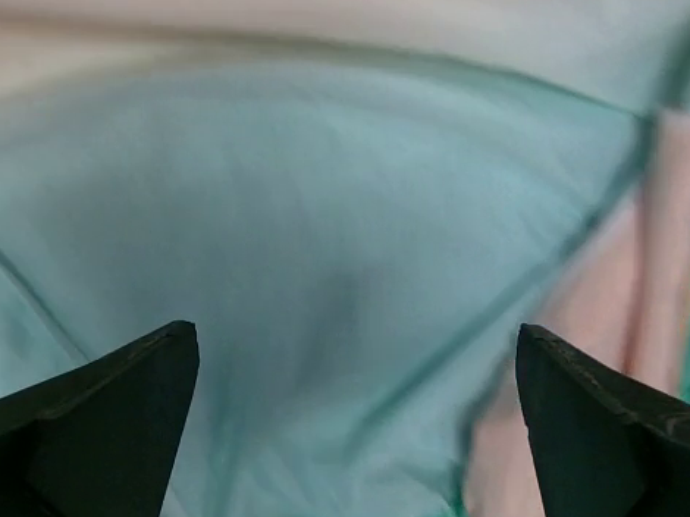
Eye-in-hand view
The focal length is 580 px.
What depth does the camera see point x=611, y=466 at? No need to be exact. It's 9cm away.
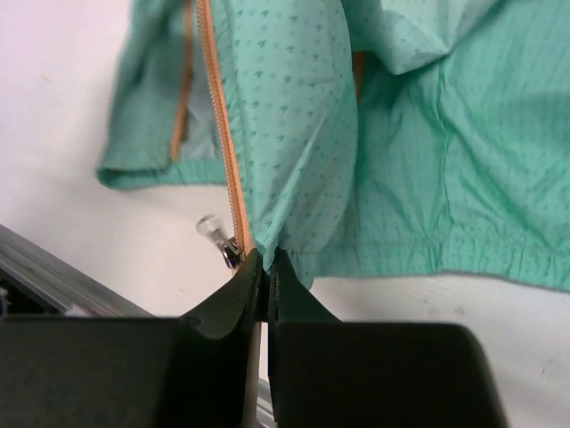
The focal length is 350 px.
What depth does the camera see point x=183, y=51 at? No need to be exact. It's 31cm away.
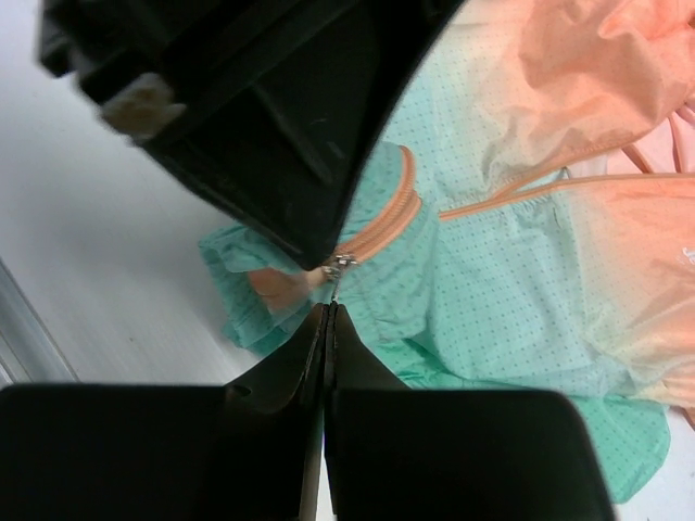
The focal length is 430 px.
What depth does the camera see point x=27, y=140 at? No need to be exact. It's 26cm away.
